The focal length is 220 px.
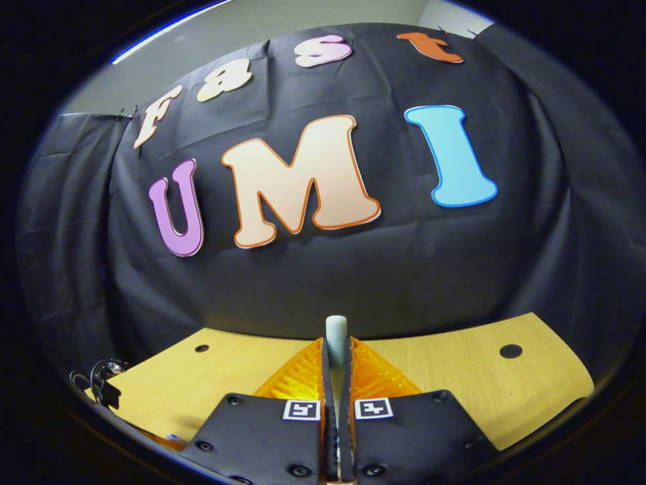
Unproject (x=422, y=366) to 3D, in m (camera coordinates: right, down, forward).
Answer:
(0.199, 0.285, 0.337)

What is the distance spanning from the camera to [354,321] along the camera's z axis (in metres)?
0.517

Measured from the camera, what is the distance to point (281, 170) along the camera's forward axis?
49.9 cm

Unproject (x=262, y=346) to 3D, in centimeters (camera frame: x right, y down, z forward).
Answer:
(-18.1, 34.1, 54.7)

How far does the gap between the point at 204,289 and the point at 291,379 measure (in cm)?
63.8

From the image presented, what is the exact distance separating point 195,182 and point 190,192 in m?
0.050

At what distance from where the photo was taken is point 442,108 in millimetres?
381

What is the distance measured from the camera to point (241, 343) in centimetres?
57.4

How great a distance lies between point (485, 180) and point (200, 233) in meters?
0.748

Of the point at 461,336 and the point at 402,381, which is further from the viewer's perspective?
the point at 461,336

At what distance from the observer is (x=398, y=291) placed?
0.476 metres

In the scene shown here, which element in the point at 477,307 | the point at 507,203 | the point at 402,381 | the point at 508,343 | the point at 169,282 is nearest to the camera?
the point at 402,381

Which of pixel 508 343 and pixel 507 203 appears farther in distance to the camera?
pixel 507 203

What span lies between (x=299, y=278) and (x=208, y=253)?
0.286 meters

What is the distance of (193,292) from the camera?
61.3 centimetres

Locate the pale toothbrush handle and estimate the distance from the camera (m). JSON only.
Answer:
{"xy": [336, 329], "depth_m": 0.133}

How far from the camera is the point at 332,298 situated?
521 mm

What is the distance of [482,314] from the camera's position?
0.423 meters
